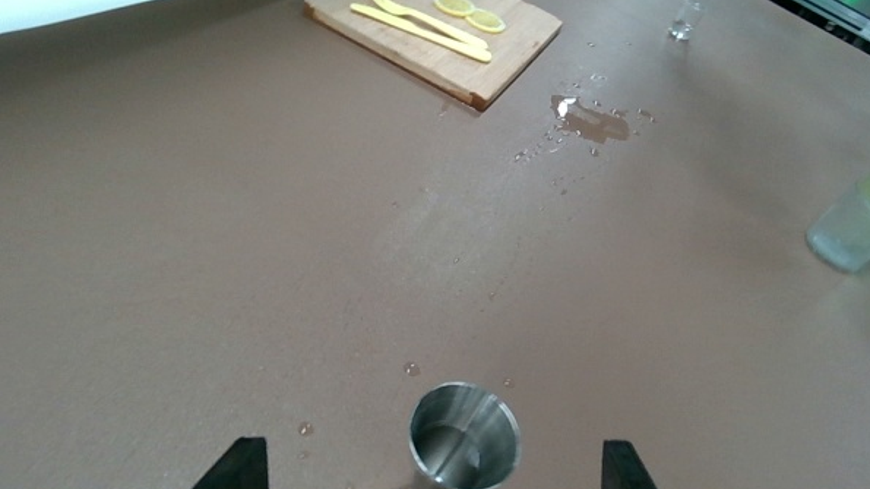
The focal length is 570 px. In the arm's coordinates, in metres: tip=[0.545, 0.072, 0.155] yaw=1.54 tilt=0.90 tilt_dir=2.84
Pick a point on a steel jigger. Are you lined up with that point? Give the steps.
Steel jigger: at (461, 442)
Where the gripper would land if lowered vertically: below the image
Error right in the image: about 0.032 m
Error up in the image: about 0.041 m
Image right, in the arm's axes = (cos(yaw), sin(yaw)) = (cos(1.54), sin(1.54)) = (0.031, 1.000)
Image up, in the arm's axes = (-sin(yaw), cos(yaw)) = (-1.000, 0.031)
Move = error right * image right + error up * image up = 0.032 * (0.031, 1.000) + 0.041 * (-1.000, 0.031) = (-0.040, 0.033) m
Target = tip + move = (0.545, 0.072) + (-0.040, 0.033) = (0.505, 0.105) m
Distance to move = sqrt((-0.040)^2 + 0.033^2) = 0.052 m
Lined up (within 0.02 m)? 0.052 >= 0.02, so no
